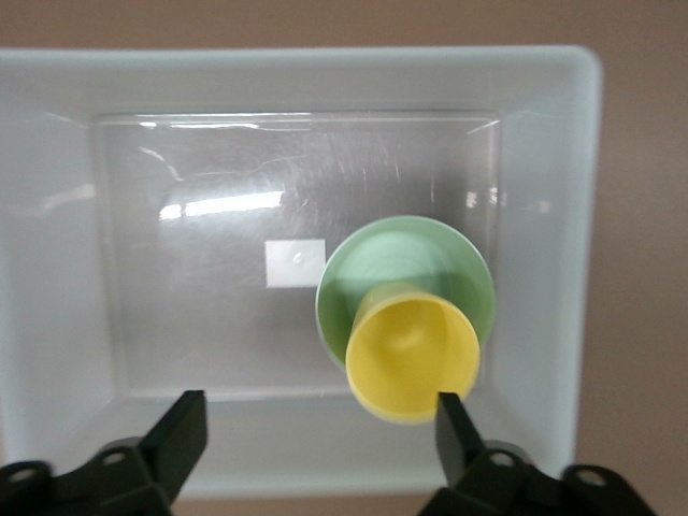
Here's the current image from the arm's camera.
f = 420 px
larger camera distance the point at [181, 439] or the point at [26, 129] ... The point at [26, 129].
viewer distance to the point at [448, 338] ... 270 mm.
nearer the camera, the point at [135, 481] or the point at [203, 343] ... The point at [135, 481].
